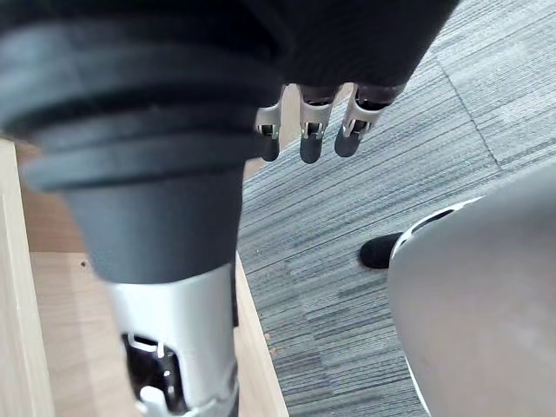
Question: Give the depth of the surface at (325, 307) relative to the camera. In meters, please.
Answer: About 0.597 m from the camera.

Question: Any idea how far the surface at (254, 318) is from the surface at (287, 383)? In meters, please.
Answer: Around 0.162 m.

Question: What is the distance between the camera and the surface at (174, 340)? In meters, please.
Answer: Approximately 0.061 m.

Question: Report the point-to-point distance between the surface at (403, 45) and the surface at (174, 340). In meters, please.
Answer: ~0.097 m

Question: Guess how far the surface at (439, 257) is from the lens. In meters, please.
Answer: Close to 0.156 m.

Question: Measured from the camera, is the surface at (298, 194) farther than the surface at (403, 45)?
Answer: yes

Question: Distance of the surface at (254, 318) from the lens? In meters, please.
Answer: I'd say 0.644 m.

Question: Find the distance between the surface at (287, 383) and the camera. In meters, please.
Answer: Estimated at 0.607 m.

